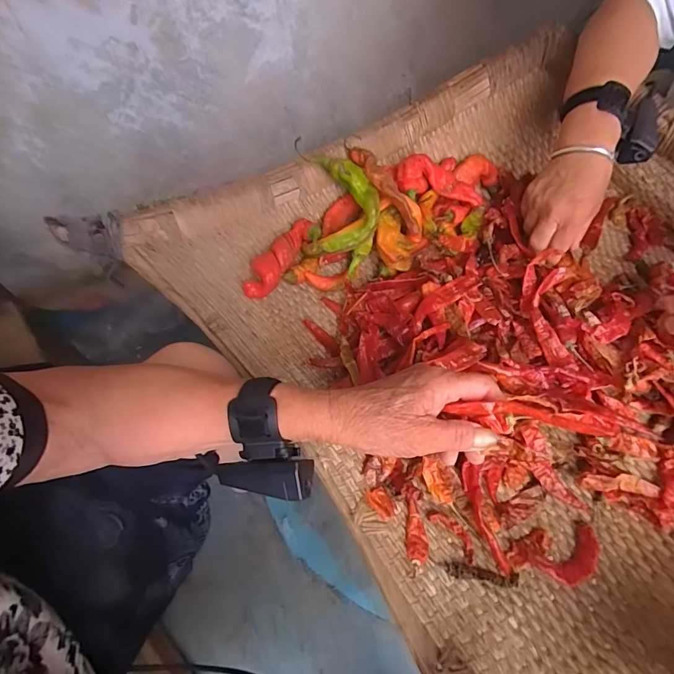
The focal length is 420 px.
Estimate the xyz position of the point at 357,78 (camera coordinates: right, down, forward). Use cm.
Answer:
(4.4, -56.8, 92.8)

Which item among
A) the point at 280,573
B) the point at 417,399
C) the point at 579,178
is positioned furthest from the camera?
the point at 280,573

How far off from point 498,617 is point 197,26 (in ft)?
2.846

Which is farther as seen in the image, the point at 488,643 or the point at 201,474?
the point at 201,474

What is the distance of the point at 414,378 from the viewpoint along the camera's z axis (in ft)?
0.960

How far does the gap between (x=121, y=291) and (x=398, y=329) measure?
25.44 inches

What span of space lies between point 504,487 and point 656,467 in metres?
0.146

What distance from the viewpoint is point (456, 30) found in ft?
3.212

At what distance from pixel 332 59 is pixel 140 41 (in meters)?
0.367

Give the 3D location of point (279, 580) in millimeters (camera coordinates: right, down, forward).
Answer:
(-95, 398, 689)

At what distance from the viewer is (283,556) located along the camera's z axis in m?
0.710

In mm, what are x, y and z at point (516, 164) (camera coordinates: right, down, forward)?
(255, -244, 596)

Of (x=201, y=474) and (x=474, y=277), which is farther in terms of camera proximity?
(x=474, y=277)

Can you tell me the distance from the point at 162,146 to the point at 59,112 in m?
0.168

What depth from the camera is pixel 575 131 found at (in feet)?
1.459

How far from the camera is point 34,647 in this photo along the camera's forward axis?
0.912 ft

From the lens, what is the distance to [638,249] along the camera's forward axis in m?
0.519

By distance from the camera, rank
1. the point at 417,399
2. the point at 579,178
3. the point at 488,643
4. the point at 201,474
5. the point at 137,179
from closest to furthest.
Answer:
the point at 417,399 → the point at 488,643 → the point at 201,474 → the point at 579,178 → the point at 137,179

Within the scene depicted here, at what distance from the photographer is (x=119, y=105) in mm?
672

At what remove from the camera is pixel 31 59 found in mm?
572

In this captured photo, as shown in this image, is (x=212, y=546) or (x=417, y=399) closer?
(x=417, y=399)

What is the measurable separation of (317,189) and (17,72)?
453 millimetres

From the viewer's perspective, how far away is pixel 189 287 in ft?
1.504
